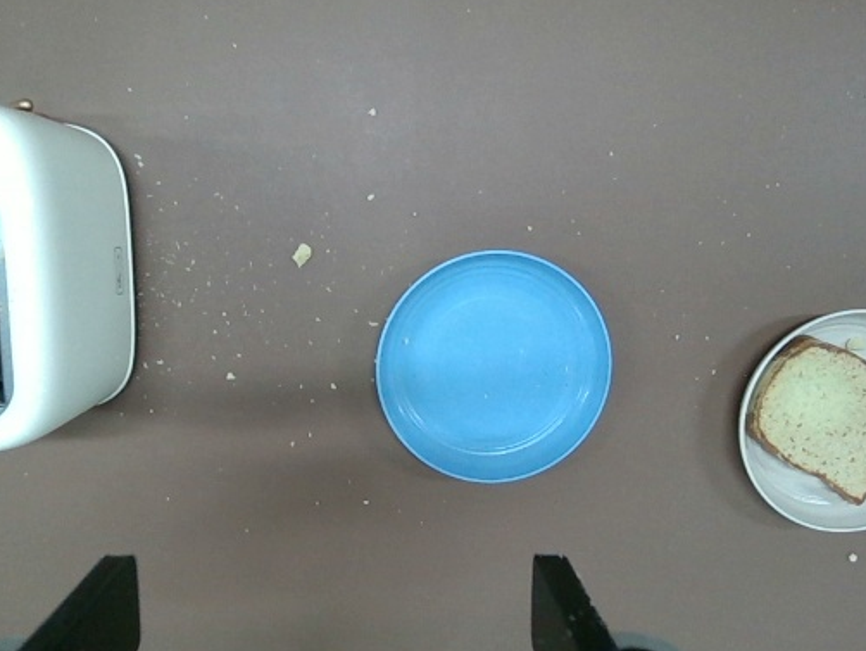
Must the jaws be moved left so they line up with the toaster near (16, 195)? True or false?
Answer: true
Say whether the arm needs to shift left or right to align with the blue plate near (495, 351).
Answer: right
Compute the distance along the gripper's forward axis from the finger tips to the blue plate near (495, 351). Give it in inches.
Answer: 16.3
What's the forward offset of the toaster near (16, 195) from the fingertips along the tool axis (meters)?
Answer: 0.247
